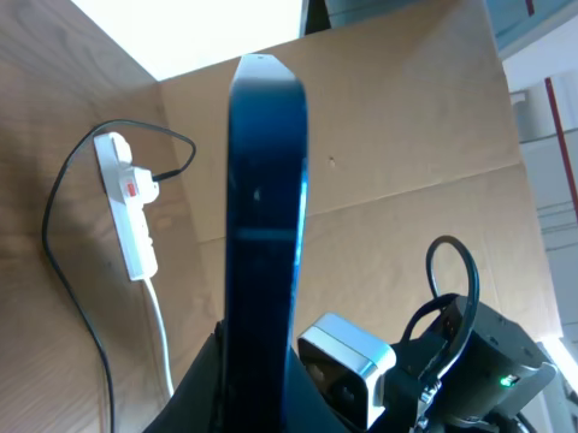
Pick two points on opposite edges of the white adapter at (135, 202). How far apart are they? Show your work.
Real span: about 20.5 cm
Edges: (117, 134), (154, 273)
Apparent span = sqrt((154 - 117)^2 + (273 - 134)^2) = 144 px
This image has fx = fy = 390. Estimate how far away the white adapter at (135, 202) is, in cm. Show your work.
Distance from the camera = focal length * real span / apparent span = 390 * 20.5 / 144 = 55.5 cm
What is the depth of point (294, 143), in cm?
5.2
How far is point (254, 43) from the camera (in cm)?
89.8
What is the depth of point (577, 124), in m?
2.539
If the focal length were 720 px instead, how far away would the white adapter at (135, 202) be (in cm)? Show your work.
Distance from the camera = focal length * real span / apparent span = 720 * 20.5 / 144 = 102.5 cm
